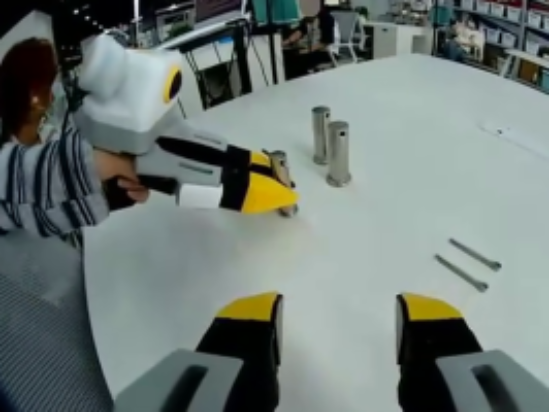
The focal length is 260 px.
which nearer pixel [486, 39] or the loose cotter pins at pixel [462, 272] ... The loose cotter pins at pixel [462, 272].
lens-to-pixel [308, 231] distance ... 21.5 cm.
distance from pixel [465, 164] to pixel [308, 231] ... 21.1 cm.
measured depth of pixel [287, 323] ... 15.9 cm.
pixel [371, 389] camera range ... 11.4 cm.
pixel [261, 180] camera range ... 19.2 cm.
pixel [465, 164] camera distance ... 24.0 cm.
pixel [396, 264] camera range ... 17.3 cm.
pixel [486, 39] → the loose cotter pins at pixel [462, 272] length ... 526.3 cm.
